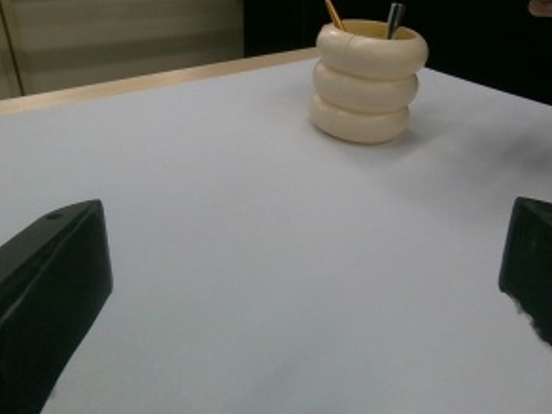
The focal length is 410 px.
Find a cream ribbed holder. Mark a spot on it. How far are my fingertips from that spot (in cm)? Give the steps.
Where the fingertips would meet: pixel (298, 214), depth ≈ 11.4 cm
Cream ribbed holder: pixel (369, 65), depth ≈ 35.3 cm
Ahead = object depth - fingertip depth = 35.3 - 11.4 = 23.9 cm
Right of the fingertips ≈ 8.2 cm
Down from the fingertips ≈ -11.3 cm
Distance = √(ahead² + right² + down²) = √(23.9² + 8.2² + (-11.3)²) = 27.7 cm
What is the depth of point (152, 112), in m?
0.43
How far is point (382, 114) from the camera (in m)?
0.38
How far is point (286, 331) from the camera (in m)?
0.21
